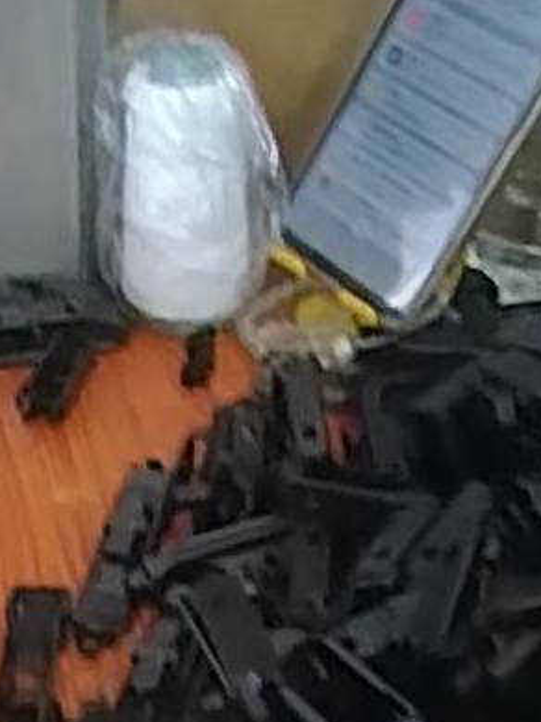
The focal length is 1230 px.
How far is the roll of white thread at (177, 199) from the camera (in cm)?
49.7
